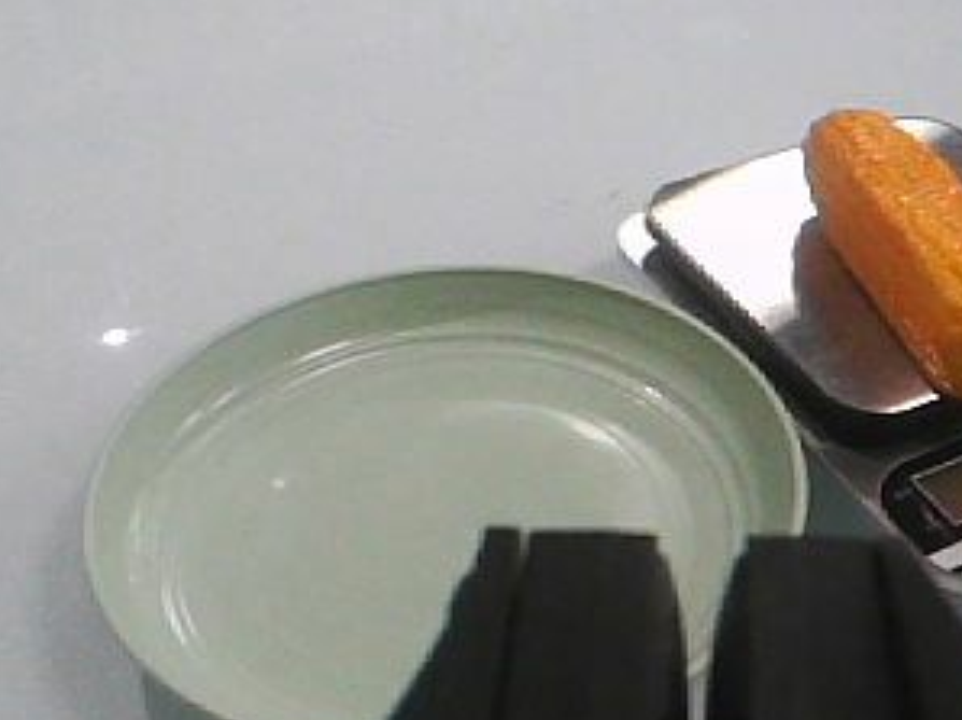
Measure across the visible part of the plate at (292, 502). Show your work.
Physical size ≈ 19.5 cm
Edges: (91, 580), (785, 414)
Size in the image = √((785 - 91)² + (580 - 414)²) = 714 px
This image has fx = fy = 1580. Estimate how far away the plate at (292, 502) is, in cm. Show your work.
Depth = focal length × physical size / size in the image = 1580 × 19.5 / 714 = 43.2 cm
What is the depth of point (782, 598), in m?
0.105
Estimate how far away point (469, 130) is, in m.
0.655
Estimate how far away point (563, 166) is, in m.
0.637
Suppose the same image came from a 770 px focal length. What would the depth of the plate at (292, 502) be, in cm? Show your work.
Depth = focal length × physical size / size in the image = 770 × 19.5 / 714 = 21.0 cm
